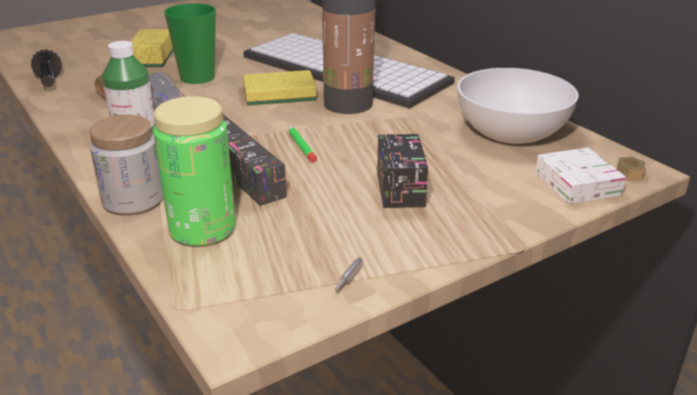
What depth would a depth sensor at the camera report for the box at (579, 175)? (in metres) 0.856
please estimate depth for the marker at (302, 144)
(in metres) 0.959
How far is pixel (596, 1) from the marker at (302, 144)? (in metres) 0.503
